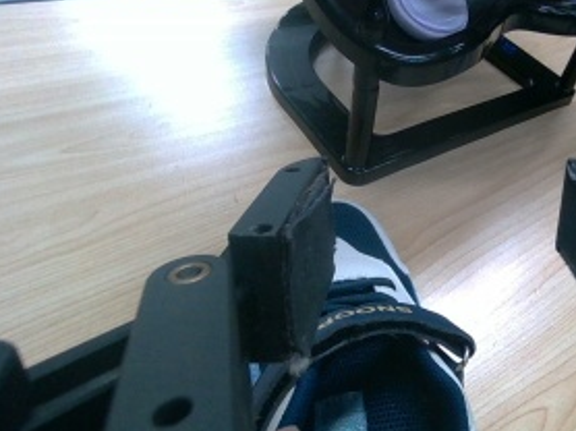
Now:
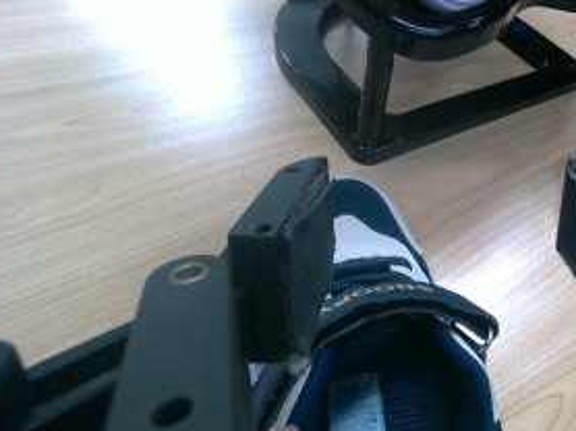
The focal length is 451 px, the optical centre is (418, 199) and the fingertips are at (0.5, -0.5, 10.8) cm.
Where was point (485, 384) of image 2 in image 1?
[461, 401]
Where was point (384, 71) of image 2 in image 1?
[370, 95]
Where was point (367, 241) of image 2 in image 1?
[353, 262]
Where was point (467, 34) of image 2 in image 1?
[449, 60]
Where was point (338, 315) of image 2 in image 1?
[321, 338]
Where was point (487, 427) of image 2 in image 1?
out of view
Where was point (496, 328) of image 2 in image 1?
[473, 347]
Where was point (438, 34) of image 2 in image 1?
[421, 60]
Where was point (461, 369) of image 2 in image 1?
[438, 388]
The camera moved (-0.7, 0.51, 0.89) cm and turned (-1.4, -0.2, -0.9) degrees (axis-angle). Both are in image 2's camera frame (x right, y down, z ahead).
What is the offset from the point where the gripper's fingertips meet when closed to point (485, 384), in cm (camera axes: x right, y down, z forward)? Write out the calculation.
Match in image 1: (461, 401)
Lens distortion: small
With the camera's turn undone = (461, 401) rotated by (1.4, 0.2, 0.9) degrees = (459, 389)
Parallax in x = 459 - 485 = -26 px
Pixels from centre = 459 - 418 = 41 px
Depth = (focal length * move right - pixels from centre * move ahead) / parallax = (451 * (-0.7) - 41 * 0.89) / (-26) = (-315.7 - 36.49) / (-26) = -352.19 / (-26) = 13.5 cm
Right of the camera = (x - centre x) * depth / focal length = (485 - 418) * 13.5 / 451 = 2.0 cm
Down from the camera = (y - centre y) * depth / focal length = (384 - 199) * 13.5 / 451 = 5.5 cm
Offset = (right, down, depth) - fingertips = (2.0, 5.5, 13.5) - (0.5, -0.5, 10.8) = (1.5, 6.0, 2.7) cm
Would closing now pinch that exact spot? no
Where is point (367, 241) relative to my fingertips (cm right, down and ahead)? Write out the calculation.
Match in image 1: (353, 262)
Lens distortion: small
With the camera's turn undone = (353, 262) rotated by (1.4, 0.2, 0.9) degrees = (354, 250)
Parallax in x = 354 - 367 = -13 px
Pixels from centre = 354 - 418 = -64 px
Depth = (focal length * move right - pixels from centre * move ahead) / parallax = (451 * (-0.7) - (-64) * 0.89) / (-13) = (-315.7 - (-56.96)) / (-13) = -258.74 / (-13) = 19.9 cm
Right of the camera = (x - centre x) * depth / focal length = (367 - 418) * 19.9 / 451 = -2.3 cm
Down from the camera = (y - centre y) * depth / focal length = (241 - 199) * 19.9 / 451 = 1.9 cm
Offset = (right, down, depth) - fingertips = (-2.3, 1.9, 19.9) - (0.5, -0.5, 10.8) = (-2.8, 2.4, 9.1) cm
Would closing now pinch that exact spot? no
